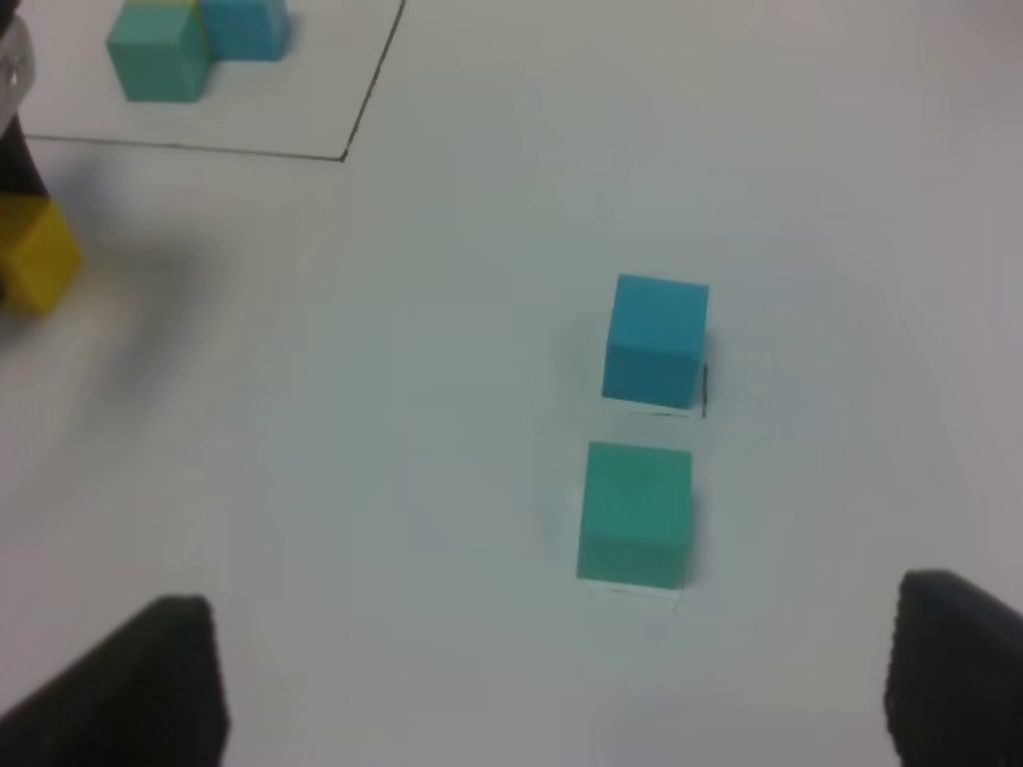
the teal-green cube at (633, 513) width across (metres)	0.04
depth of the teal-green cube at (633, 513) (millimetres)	360
